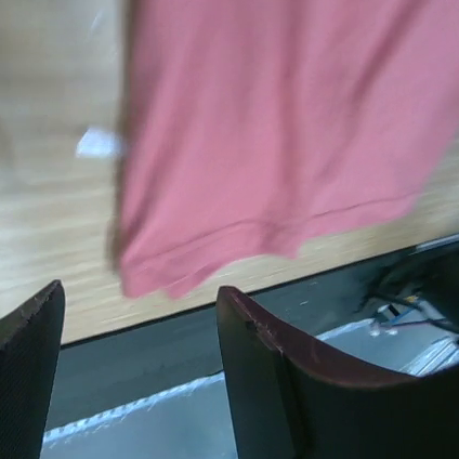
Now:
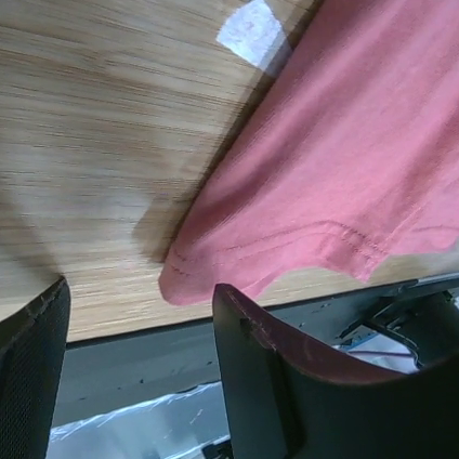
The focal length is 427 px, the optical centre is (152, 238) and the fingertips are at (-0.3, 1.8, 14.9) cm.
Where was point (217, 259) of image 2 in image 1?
[147, 264]
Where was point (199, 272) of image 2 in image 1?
[138, 275]
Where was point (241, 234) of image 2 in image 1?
[160, 244]
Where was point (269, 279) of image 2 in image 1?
[207, 271]
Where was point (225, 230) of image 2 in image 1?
[142, 244]
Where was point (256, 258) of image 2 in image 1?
[183, 257]
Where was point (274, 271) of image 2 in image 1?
[208, 264]
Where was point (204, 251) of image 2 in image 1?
[135, 260]
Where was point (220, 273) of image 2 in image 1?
[153, 273]
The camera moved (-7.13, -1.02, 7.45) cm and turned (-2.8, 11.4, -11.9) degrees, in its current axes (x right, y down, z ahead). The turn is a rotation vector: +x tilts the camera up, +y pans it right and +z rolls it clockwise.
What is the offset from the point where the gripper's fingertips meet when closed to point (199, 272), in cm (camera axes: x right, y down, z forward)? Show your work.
Match in image 1: (138, 275)
Lens distortion: small
With the camera's turn undone = (138, 275) rotated by (2.8, -11.4, 11.9) degrees = (47, 242)
Disparity in x = 47 - 199 = -152 px
Pixels from centre = 47 - 152 = -105 px
Depth = (focal length · move right - pixels from centre · move ahead) / disparity = (427 · (-7.13) - (-105) · 7.45) / (-152) = (-3044.51 - (-782.25)) / (-152) = -2262.26 / (-152) = 14.9 cm
Right of the camera = (x - centre x) · depth / focal length = (199 - 152) · 14.9 / 427 = 1.6 cm
Down from the camera = (y - centre y) · depth / focal length = (272 - 238) · 14.9 / 427 = 1.2 cm
From the fingertips = (right, down, depth) - fingertips = (1.6, 1.2, 14.9) - (-0.3, 1.8, 14.9) = (1.9, -0.6, 0.0) cm
Would closing now pinch that exact spot? yes
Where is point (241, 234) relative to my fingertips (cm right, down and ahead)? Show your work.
Match in image 1: (160, 244)
Lens distortion: small
With the camera's turn undone = (160, 244) rotated by (2.8, -11.4, 11.9) degrees = (76, 216)
Disparity in x = 76 - 241 = -165 px
Pixels from centre = 76 - 152 = -76 px
Depth = (focal length · move right - pixels from centre · move ahead) / disparity = (427 · (-7.13) - (-76) · 7.45) / (-165) = (-3044.51 - (-566.2)) / (-165) = -2478.31 / (-165) = 15.0 cm
Right of the camera = (x - centre x) · depth / focal length = (241 - 152) · 15.0 / 427 = 3.1 cm
Down from the camera = (y - centre y) · depth / focal length = (234 - 238) · 15.0 / 427 = -0.1 cm
From the fingertips = (right, down, depth) - fingertips = (3.1, -0.1, 15.0) - (-0.3, 1.8, 14.9) = (3.4, -1.9, 0.1) cm
Would closing now pinch that exact spot? no
